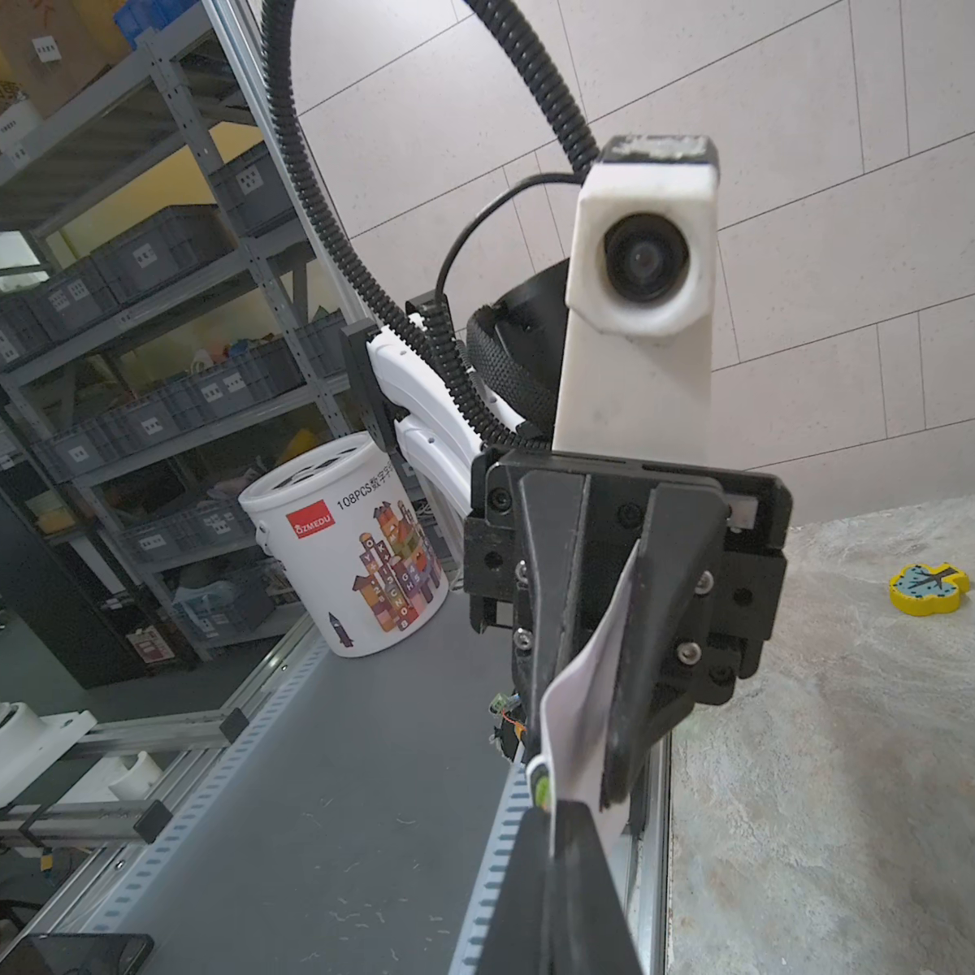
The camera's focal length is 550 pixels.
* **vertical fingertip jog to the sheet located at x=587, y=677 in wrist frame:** up 1.0 cm
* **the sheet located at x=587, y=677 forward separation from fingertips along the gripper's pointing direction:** 2.5 cm
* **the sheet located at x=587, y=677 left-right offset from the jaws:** right 0.7 cm
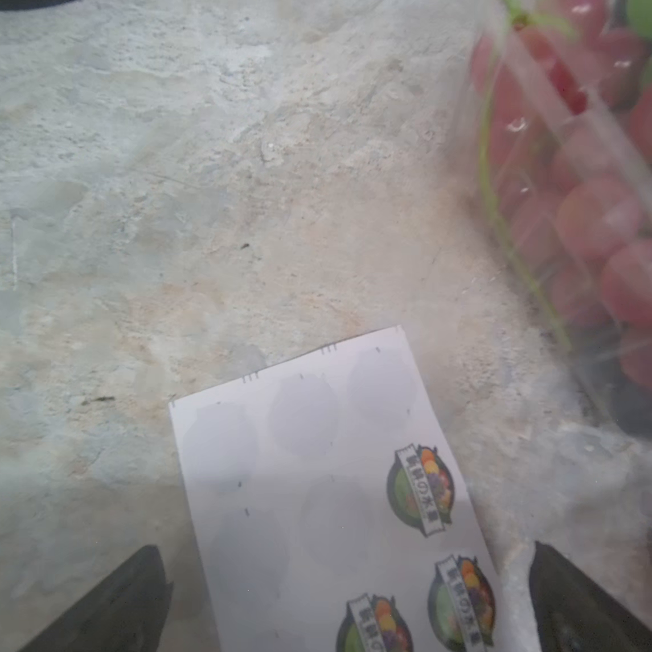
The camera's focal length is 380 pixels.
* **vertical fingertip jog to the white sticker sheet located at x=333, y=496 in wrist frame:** up 0.4 cm
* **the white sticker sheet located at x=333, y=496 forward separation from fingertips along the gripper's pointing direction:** 1.3 cm
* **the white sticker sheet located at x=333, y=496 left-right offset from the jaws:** left 0.5 cm
